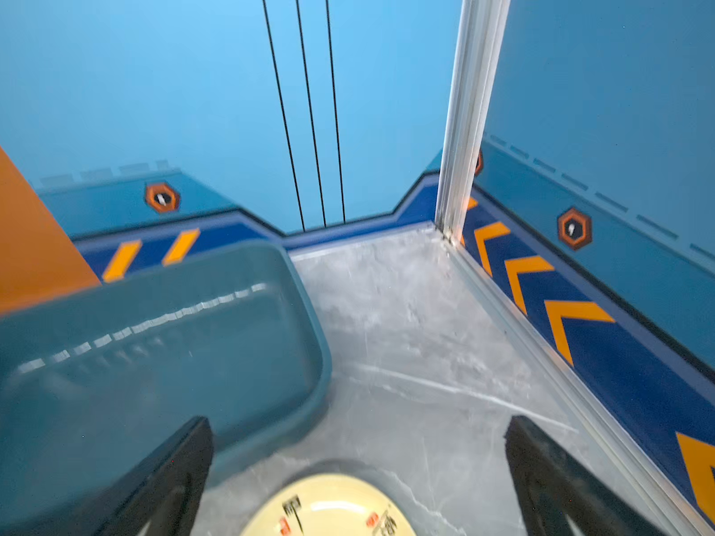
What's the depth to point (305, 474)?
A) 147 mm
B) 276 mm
B)
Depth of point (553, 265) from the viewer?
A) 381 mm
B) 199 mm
A)
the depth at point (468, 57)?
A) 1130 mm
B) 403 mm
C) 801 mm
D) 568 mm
B)
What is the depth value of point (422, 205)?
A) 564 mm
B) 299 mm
A)
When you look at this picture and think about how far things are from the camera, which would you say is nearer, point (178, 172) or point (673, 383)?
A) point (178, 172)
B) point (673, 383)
B)
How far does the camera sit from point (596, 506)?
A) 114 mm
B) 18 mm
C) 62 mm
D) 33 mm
C)
